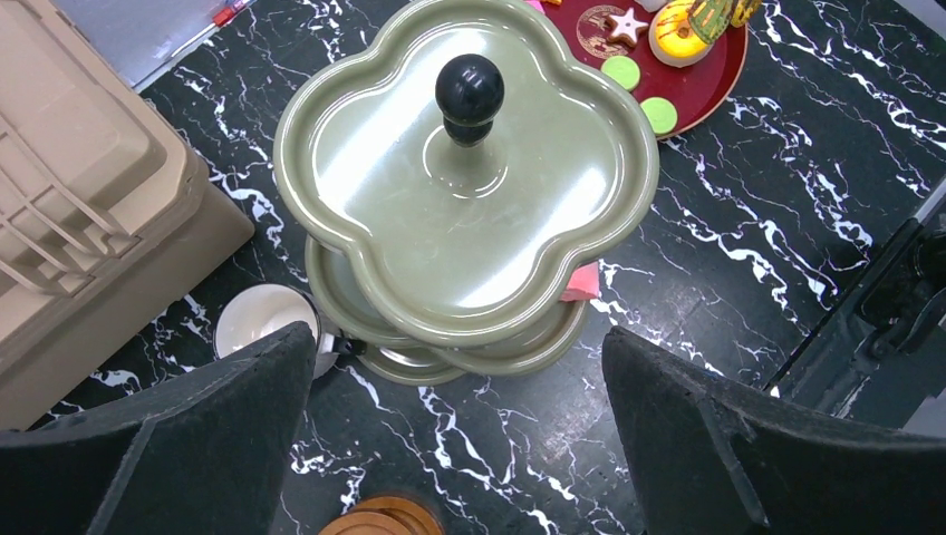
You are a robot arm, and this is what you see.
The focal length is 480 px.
Q: I'd like to know the width of the black knob at 471,89. (Unit: centimetres)
A: 2.7 cm
Q: Depth of the black knob at 471,89 from the viewer in centimetres?
A: 19.5 cm
